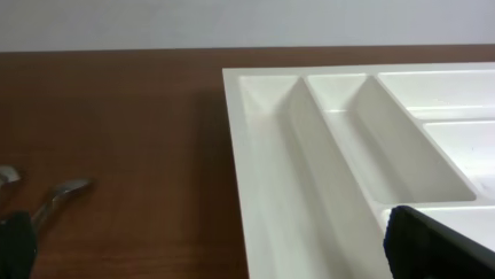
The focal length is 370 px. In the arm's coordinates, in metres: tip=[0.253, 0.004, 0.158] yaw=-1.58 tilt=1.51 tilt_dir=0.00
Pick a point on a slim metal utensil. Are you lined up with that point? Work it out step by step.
Slim metal utensil: pixel (7, 175)
Going straight down, the gripper lands: below the picture
Gap right in the picture ≈ -0.198 m
Gap up in the picture ≈ 0.202 m
Picture right, in the arm's axes = (cos(yaw), sin(yaw)) = (cos(-1.58), sin(-1.58)) = (-0.009, -1.000)
Picture up, in the arm's axes = (-sin(yaw), cos(yaw)) = (1.000, -0.009)
Move = gap right × picture right + gap up × picture up = -0.198 × (-0.009, -1.000) + 0.202 × (1.000, -0.009) = (0.204, 0.196) m
New position = tip + move = (0.253, 0.004) + (0.204, 0.196) = (0.457, 0.200) m
Distance to move = √(0.204² + 0.196²) = 0.283 m
Lined up (within 0.02 m)? 0.283 ≥ 0.02, so no
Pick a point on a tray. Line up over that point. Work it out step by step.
Tray: pixel (380, 160)
Going straight down, the gripper lands: below the picture
Gap right in the picture ≈ 0.171 m
Gap up in the picture ≈ 0.233 m
Picture right, in the arm's axes = (cos(yaw), sin(yaw)) = (cos(-1.58), sin(-1.58)) = (-0.009, -1.000)
Picture up, in the arm's axes = (-sin(yaw), cos(yaw)) = (1.000, -0.009)
Move = gap right × picture right + gap up × picture up = 0.171 × (-0.009, -1.000) + 0.233 × (1.000, -0.009) = (0.231, -0.173) m
New position = tip + move = (0.253, 0.004) + (0.231, -0.173) = (0.484, -0.169) m
Distance to move = √(0.231² + (-0.173)²) = 0.289 m
Lined up to begin with (within 0.02 m)? 0.289 ≥ 0.02, so no
